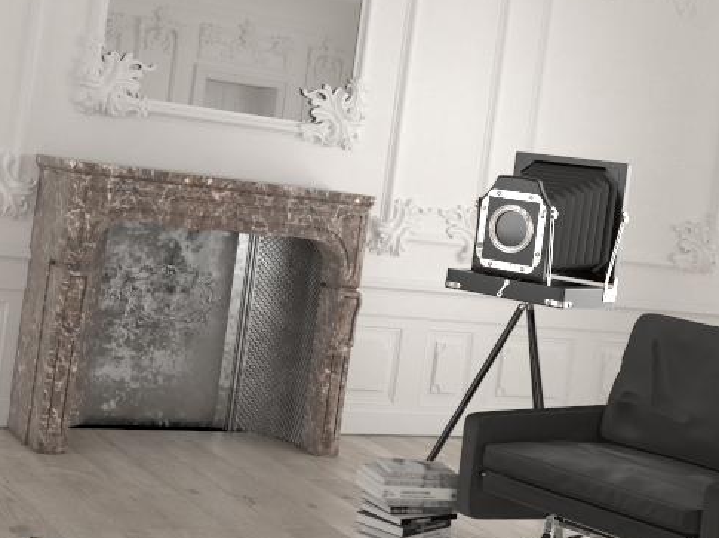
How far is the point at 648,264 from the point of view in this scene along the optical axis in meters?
7.75

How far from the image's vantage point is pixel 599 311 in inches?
299

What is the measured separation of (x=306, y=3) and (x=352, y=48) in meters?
0.34

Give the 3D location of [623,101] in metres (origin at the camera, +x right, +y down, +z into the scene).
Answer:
(1.51, -0.96, 7.53)

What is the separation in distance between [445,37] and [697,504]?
3455mm

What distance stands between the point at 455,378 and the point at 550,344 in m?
0.66

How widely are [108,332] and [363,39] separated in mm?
1936

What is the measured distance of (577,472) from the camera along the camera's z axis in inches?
167

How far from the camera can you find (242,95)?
20.7ft

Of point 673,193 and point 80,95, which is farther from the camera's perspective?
point 673,193

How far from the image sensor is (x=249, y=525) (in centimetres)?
495

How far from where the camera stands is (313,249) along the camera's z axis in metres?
6.39

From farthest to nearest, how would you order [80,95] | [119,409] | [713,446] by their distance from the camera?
[119,409] > [80,95] > [713,446]

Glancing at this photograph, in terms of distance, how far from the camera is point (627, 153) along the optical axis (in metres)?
7.60

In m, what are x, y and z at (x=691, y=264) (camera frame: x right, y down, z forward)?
(1.96, -0.04, 7.92)

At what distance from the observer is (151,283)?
6308 mm

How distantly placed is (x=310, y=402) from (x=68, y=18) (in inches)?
83.8

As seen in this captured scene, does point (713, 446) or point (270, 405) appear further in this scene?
point (270, 405)

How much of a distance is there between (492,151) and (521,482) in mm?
2991

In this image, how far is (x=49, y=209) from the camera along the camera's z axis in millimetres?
5663

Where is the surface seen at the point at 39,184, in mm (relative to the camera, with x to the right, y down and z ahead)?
(-1441, -378, 5820)

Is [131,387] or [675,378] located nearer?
[675,378]

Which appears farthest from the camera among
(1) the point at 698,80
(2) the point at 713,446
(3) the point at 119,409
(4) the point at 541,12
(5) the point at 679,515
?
(1) the point at 698,80
